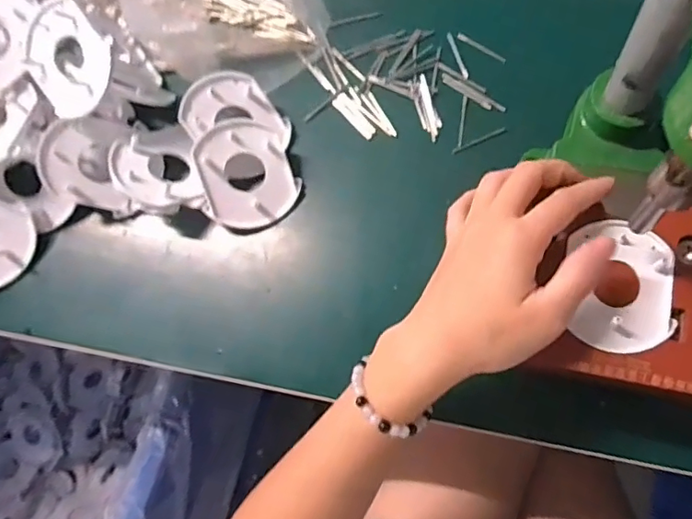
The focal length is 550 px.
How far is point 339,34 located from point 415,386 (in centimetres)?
28.5

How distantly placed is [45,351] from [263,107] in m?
0.572

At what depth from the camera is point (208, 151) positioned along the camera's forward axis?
378 millimetres

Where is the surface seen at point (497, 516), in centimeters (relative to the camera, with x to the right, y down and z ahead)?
(13.9, 23.1, 48.2)

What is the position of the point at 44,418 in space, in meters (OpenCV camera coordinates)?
(-0.365, 0.197, 0.772)

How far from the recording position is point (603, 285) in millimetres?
272

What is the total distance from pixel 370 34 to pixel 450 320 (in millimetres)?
261

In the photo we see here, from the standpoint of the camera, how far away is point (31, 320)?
405 millimetres

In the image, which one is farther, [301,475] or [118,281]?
[118,281]

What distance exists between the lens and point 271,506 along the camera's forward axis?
1.032 ft

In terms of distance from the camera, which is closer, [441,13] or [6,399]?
[441,13]

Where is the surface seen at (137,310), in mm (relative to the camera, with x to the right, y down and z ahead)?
(-131, 33, 391)

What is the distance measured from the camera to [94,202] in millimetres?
402

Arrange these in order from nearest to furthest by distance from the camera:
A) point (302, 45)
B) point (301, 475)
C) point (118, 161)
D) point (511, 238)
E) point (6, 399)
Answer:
point (511, 238)
point (301, 475)
point (118, 161)
point (302, 45)
point (6, 399)

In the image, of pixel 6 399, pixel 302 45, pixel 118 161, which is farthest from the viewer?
pixel 6 399

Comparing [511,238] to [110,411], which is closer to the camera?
[511,238]

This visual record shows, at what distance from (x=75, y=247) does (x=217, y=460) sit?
11.41 inches

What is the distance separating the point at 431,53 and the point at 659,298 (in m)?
0.246

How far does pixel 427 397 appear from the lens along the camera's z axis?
0.266 m

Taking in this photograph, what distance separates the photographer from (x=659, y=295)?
0.865 feet

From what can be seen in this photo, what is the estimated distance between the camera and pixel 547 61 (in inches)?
14.83

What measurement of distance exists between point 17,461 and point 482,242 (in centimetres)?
75.4

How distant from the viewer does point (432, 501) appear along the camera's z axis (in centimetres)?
49.0
